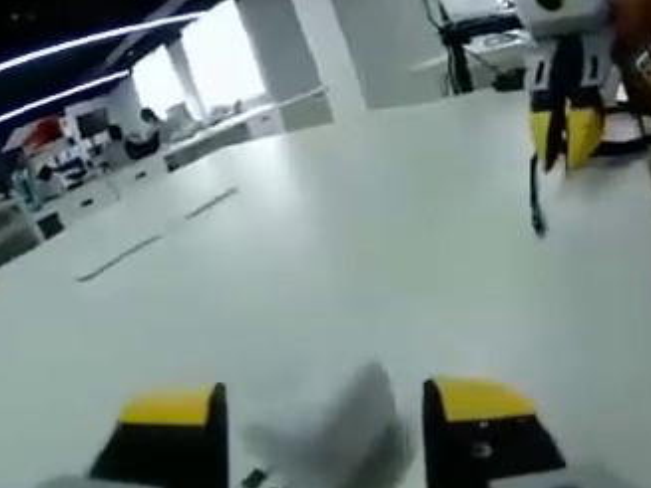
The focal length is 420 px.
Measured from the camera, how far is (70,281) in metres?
0.50

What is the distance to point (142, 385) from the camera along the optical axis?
23.6 centimetres

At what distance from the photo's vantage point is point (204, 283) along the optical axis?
35.4 centimetres

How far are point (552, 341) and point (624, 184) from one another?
0.550 ft

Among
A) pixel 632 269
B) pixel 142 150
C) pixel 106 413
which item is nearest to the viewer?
pixel 632 269

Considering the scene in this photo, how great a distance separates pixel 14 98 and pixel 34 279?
5.95m

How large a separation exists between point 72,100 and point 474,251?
6.80 metres

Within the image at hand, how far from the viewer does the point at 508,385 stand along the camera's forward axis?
15.2 cm

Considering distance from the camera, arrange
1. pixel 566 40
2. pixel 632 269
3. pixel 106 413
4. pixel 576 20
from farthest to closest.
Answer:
pixel 566 40
pixel 576 20
pixel 106 413
pixel 632 269

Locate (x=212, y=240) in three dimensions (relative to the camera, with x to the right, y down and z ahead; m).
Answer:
(-0.128, -0.003, 0.464)

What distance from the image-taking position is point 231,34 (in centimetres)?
492.4

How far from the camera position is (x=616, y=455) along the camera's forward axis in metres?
0.10

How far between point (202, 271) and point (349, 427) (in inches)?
11.00

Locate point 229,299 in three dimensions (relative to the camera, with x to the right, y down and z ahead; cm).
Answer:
(-7.2, 4.3, 31.1)

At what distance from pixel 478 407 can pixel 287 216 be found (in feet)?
1.23

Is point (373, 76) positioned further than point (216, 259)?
Yes

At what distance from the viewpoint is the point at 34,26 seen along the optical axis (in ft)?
11.00

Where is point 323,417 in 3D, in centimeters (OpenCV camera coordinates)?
(0.0, 5.6, 12.6)

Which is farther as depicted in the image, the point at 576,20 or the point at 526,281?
the point at 576,20

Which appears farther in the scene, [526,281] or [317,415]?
[526,281]

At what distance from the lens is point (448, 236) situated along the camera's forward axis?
0.936 feet

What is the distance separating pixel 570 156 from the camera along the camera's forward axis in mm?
256

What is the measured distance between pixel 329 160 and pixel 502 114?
27.3 cm
